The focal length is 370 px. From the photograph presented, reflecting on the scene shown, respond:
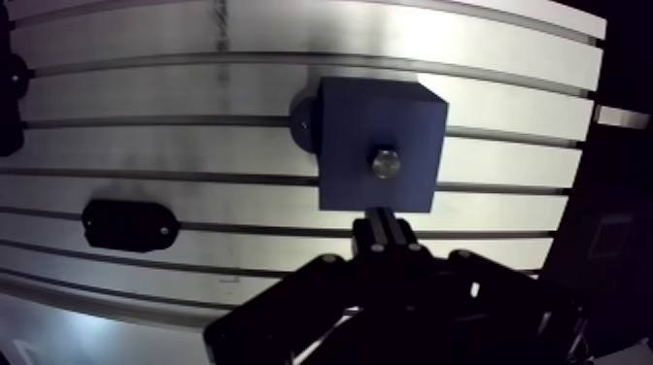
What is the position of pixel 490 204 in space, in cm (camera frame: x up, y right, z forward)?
(-1.7, 16.3, 31.5)

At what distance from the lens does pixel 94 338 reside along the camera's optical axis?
0.390m

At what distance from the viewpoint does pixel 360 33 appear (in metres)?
0.253

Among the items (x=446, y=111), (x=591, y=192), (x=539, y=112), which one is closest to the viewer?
(x=446, y=111)

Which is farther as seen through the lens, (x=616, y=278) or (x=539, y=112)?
(x=616, y=278)

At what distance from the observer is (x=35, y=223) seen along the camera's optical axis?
332mm

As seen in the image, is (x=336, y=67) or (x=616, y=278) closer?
(x=336, y=67)

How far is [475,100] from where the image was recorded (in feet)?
0.895

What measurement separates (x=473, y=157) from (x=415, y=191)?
0.328 feet

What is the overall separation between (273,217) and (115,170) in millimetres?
153

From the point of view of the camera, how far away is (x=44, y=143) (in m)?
0.291

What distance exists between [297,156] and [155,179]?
12.8 cm

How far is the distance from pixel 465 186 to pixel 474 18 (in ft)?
0.481

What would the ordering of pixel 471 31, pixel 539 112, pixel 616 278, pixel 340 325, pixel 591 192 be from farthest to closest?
pixel 616 278
pixel 591 192
pixel 539 112
pixel 471 31
pixel 340 325

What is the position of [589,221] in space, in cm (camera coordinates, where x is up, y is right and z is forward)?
(-17.5, 135.8, 145.3)

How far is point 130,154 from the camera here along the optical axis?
29.7 cm

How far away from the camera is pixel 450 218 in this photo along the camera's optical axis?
0.321 metres

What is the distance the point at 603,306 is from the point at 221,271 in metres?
2.419

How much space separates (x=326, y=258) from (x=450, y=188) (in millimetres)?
217

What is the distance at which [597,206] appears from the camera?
4.648ft

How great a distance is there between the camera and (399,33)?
252 mm

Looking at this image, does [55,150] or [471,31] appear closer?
[471,31]

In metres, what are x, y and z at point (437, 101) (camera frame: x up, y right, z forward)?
(0.050, 0.074, 0.208)
